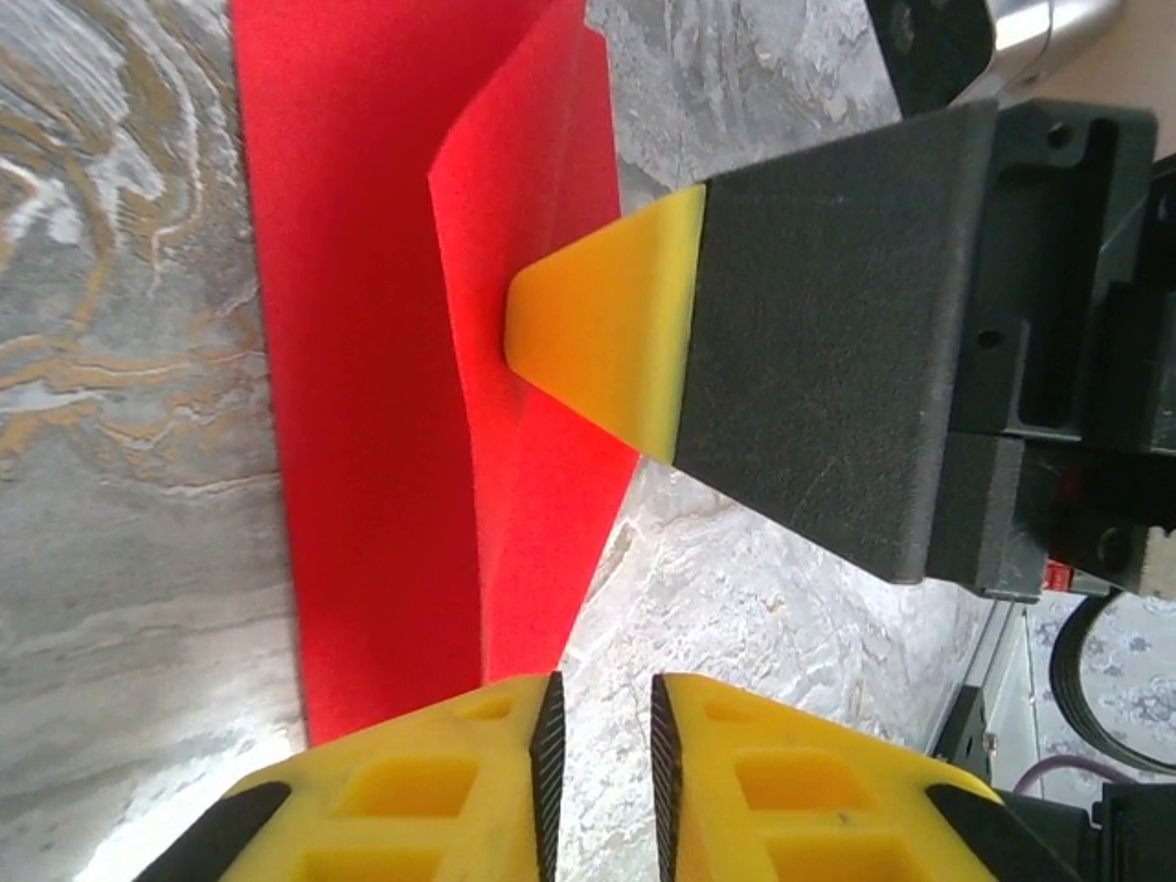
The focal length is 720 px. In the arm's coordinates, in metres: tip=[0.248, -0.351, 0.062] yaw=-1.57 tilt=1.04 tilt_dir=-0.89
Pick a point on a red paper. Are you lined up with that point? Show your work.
Red paper: at (430, 138)
Spot straight below the gripper: (396, 673)
Gap right in the picture ≈ 0.000 m
Gap up in the picture ≈ 0.094 m
Picture right, in the arm's axes = (cos(yaw), sin(yaw)) = (cos(-1.57), sin(-1.57)) = (0.001, -1.000)
Picture up, in the arm's axes = (-sin(yaw), cos(yaw)) = (1.000, 0.001)
Move = gap right · picture right + gap up · picture up = 0.000 · (0.001, -1.000) + 0.094 · (1.000, 0.001) = (0.094, 0.000) m
Goal = tip + move = (0.248, -0.351) + (0.094, 0.000) = (0.342, -0.351) m
Distance to move = √(0.094² + 0.000²) = 0.094 m
Lined up (within 0.02 m)? 0.094 ≥ 0.02, so no
